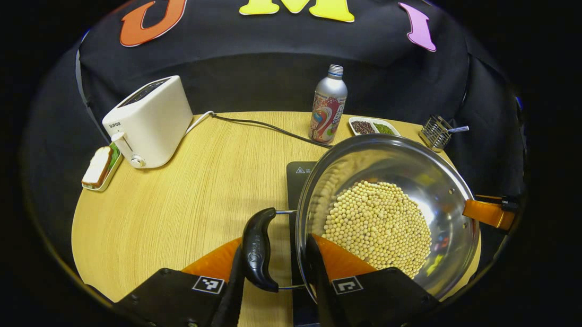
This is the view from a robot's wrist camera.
Prompt: Give me the depth of the white toaster near 149,122. A rough figure will do. Tell me briefly.
Response: Roughly 223 millimeters from the viewpoint.

Prompt: Where along the depth axis is the black pot handle near 258,249, counting from the camera? A rough figure will do. Tell me briefly.
Response: That's 100 millimeters.

Prompt: Compute the depth of the point at 266,96 in camera coordinates. A rough figure will do. Tell me briefly.
Response: Looks like 500 millimeters.

Prompt: the depth at the wooden table near 178,208? A rough figure will do. Tell me briefly.
Response: Close to 235 millimeters.

Prompt: How far does the black induction cooktop near 300,172 lie from the point of view of this shot? A rough figure will do. Tell me briefly.
Response: Its depth is about 247 millimeters.

